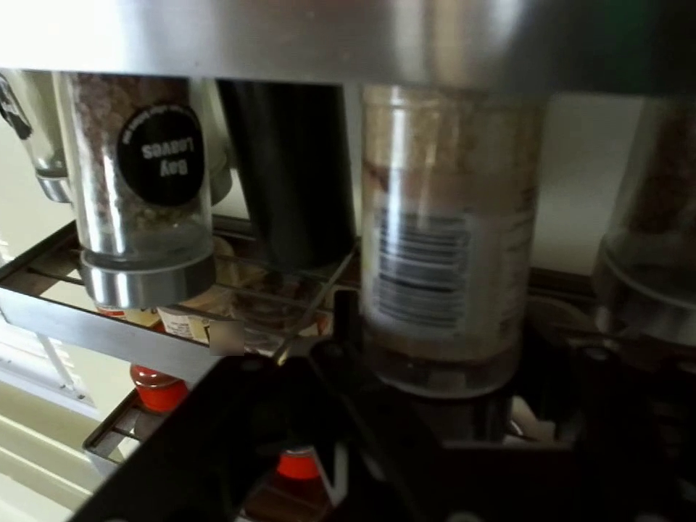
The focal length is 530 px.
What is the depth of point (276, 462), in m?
0.123
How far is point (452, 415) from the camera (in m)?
0.131
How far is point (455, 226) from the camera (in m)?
0.115
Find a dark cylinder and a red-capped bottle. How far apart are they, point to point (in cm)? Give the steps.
Dark cylinder: at (297, 182), depth ≈ 17.1 cm
Red-capped bottle: at (159, 384), depth ≈ 31.8 cm
Gap in the image plane ≈ 13.5 cm
Depth gap = 31.8 - 17.1 = 14.7 cm
Distance = √(gap in the image plane² + depth gap²) = √(13.5² + 14.7²) = 20.0 cm
